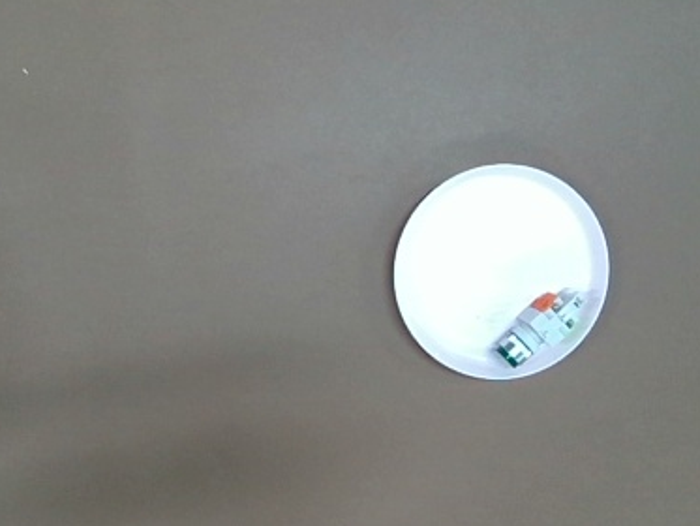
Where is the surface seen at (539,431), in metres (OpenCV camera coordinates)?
(0.170, 0.152, 0.660)

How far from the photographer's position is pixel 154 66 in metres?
0.620

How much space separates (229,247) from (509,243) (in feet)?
0.796

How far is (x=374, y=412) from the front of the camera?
0.649 metres

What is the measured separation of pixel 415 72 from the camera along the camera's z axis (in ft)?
2.082

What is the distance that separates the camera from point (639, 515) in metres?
0.670

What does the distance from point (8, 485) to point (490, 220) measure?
1.625 feet

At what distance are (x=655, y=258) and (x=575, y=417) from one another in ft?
0.516

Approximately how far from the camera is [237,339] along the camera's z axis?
0.637m

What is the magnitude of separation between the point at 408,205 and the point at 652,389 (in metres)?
0.275

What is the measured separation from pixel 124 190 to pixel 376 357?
0.265 meters

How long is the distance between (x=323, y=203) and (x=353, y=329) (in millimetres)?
113

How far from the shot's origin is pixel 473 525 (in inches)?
26.02

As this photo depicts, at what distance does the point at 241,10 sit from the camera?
622mm

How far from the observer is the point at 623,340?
659 millimetres

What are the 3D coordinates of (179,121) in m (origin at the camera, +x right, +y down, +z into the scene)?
(-0.147, -0.121, 0.624)

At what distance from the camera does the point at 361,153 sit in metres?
0.636

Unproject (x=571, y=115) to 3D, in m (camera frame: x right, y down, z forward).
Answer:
(0.188, -0.125, 0.645)
